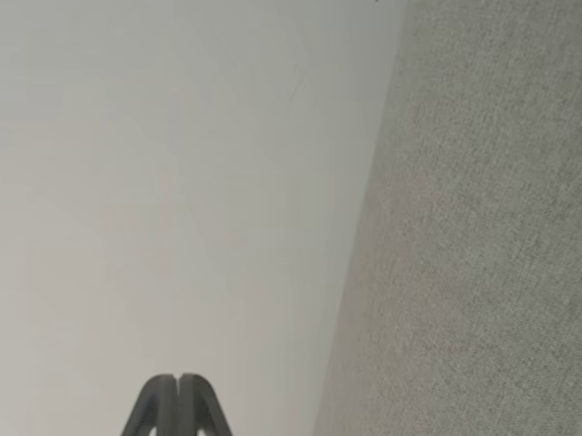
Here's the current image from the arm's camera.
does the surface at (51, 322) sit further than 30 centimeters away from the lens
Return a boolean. True
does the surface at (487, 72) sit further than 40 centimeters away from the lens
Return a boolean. False
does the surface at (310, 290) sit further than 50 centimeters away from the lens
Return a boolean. True
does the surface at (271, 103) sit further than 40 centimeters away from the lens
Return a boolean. True
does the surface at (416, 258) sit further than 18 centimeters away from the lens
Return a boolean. True
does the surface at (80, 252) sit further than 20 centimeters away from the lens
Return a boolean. True
